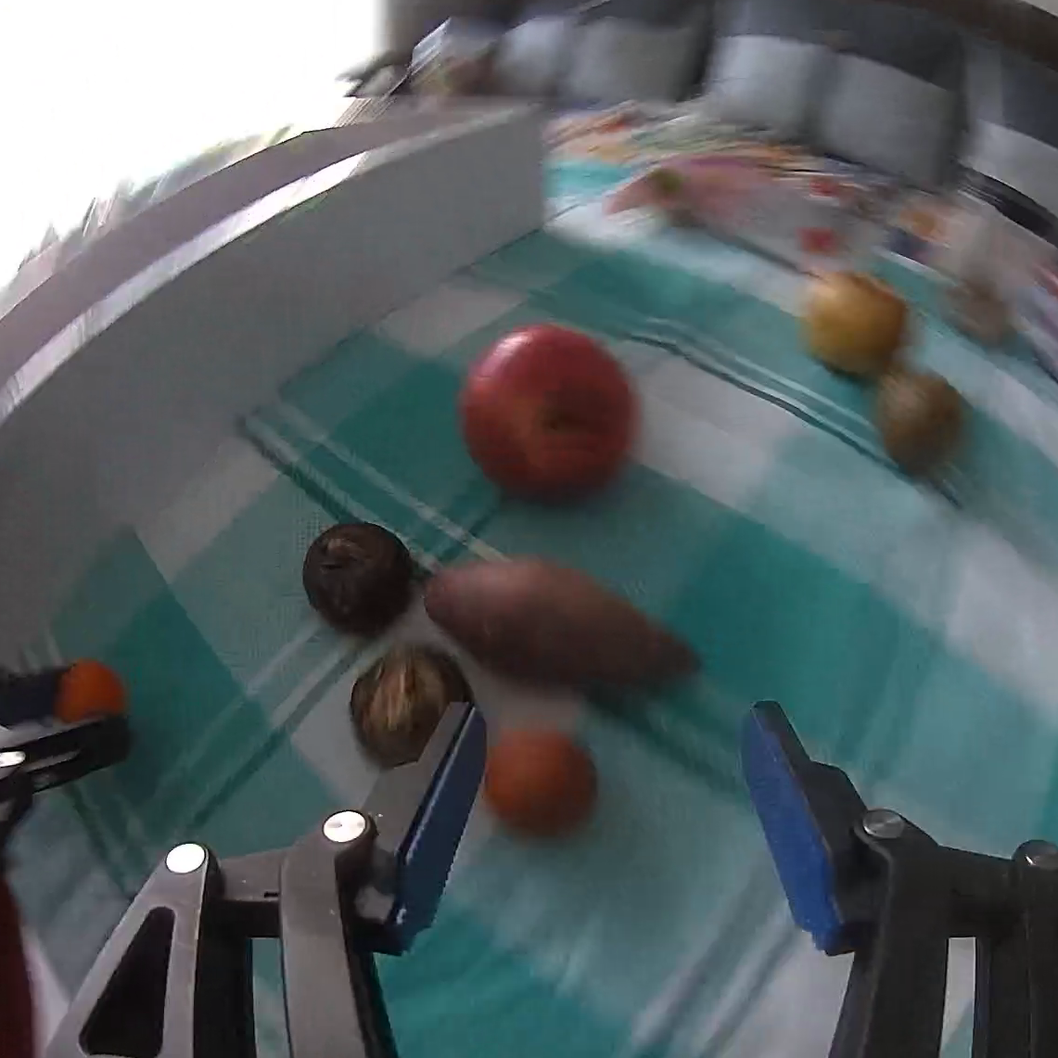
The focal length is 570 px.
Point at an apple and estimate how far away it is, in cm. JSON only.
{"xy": [547, 409], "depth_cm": 18.6}
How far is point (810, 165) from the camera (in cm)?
80.9
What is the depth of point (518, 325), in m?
0.29
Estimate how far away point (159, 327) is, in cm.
18.0
